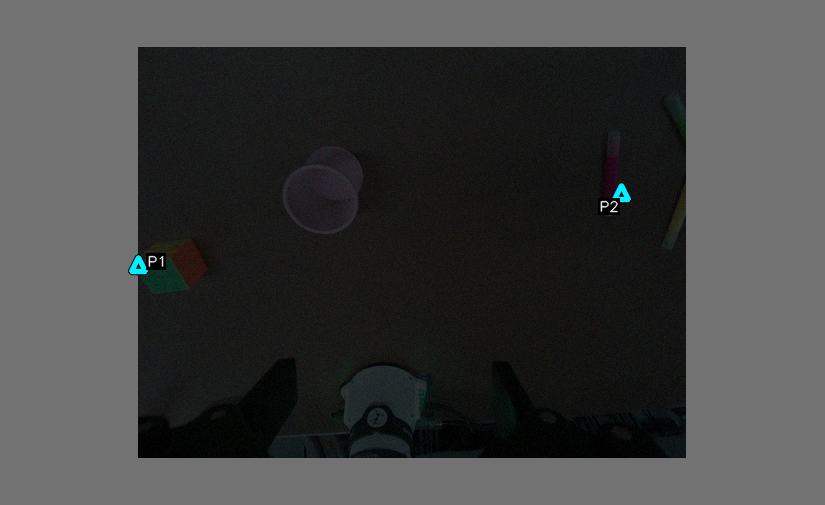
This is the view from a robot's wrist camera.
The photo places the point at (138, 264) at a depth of 0.487 m.
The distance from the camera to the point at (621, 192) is 0.510 m.
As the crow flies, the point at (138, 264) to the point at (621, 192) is 0.738 m.
